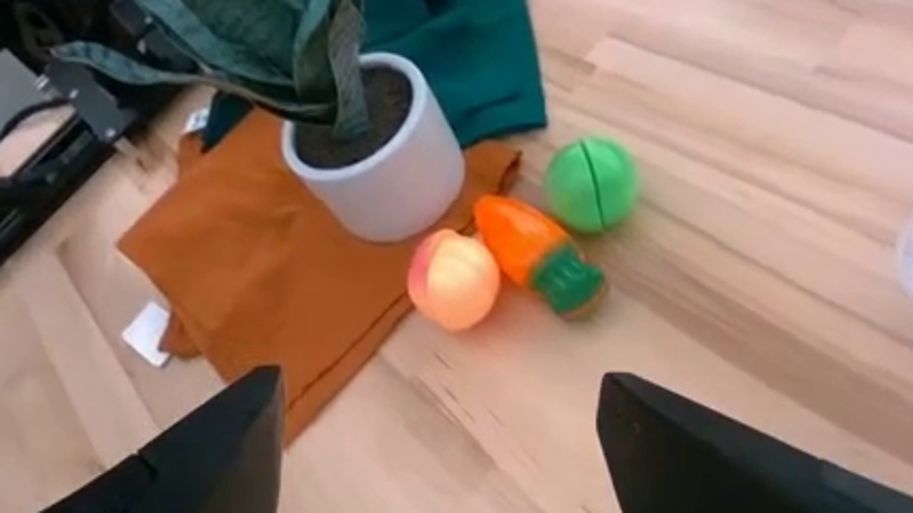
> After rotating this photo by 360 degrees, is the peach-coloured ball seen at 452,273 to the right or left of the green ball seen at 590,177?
Left
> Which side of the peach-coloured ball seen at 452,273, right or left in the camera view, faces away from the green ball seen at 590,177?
Left
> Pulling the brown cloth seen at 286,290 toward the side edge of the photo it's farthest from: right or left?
Right
